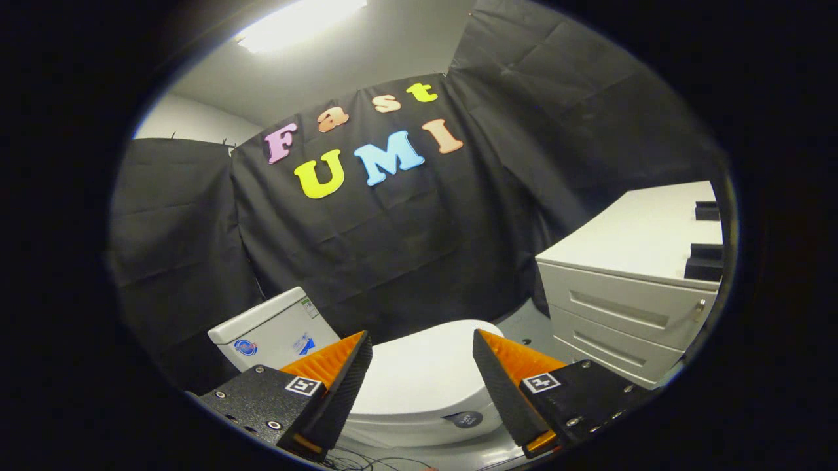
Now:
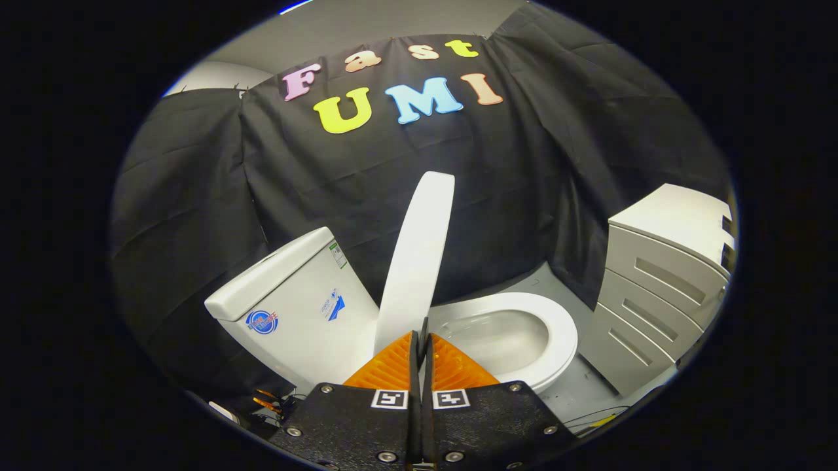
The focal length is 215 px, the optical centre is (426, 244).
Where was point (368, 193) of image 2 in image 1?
[347, 252]
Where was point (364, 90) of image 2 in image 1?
[336, 152]
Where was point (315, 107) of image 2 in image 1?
[296, 171]
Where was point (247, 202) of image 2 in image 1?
[244, 260]
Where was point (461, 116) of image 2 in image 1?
[424, 170]
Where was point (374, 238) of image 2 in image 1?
[356, 294]
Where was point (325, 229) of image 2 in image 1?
[298, 287]
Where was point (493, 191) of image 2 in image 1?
[463, 239]
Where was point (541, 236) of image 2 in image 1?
[521, 274]
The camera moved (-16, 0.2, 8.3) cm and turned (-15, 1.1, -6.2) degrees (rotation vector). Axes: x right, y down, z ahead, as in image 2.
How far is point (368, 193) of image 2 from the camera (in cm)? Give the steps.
Same point in image 1: (347, 252)
Lens distortion: too large to triangulate
Depth ≈ 104.0 cm
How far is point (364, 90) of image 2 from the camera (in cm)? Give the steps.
Same point in image 1: (336, 152)
Lens distortion: too large to triangulate
Depth ≈ 89.7 cm
